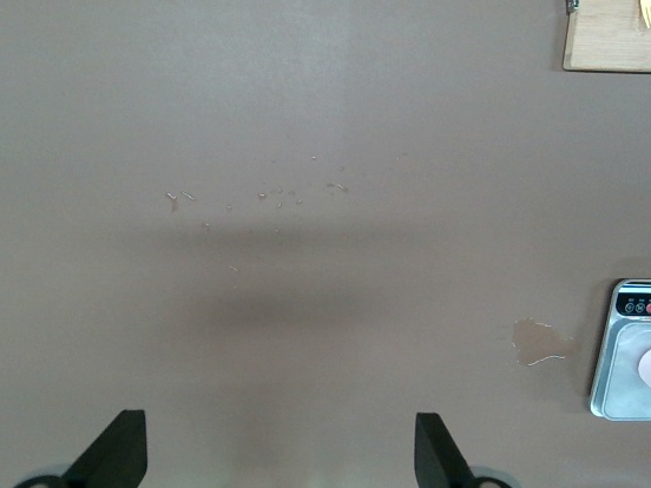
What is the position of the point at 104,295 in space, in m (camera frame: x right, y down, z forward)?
(-0.277, 0.064, 0.560)

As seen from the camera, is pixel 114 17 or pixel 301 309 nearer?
pixel 114 17

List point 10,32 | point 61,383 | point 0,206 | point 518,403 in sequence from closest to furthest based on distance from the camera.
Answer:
1. point 10,32
2. point 0,206
3. point 61,383
4. point 518,403

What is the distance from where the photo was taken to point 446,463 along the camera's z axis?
0.117m

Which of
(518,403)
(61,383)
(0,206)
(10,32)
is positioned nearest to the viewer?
(10,32)

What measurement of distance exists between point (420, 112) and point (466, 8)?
12.1 cm

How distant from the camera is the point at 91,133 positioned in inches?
20.19

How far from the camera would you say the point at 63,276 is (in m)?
0.550

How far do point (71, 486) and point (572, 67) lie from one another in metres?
0.615

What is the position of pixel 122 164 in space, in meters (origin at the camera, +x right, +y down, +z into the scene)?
(-0.237, -0.093, 0.524)

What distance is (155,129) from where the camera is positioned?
51.8cm

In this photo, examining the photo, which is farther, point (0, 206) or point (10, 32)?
point (0, 206)

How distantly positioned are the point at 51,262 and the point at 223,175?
0.782ft

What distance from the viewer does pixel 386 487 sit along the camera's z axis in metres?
0.668

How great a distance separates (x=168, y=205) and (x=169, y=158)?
2.19 inches

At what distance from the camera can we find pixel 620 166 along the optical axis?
57.6 centimetres

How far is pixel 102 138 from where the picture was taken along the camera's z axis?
515mm

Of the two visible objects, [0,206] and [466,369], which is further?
[466,369]

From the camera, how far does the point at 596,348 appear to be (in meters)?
0.638

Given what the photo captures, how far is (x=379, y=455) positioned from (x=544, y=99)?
1.705 feet

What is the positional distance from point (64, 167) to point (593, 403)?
29.51 inches

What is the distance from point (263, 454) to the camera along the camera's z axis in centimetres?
63.6

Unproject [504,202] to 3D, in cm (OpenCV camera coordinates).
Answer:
(22.2, -5.2, 57.5)
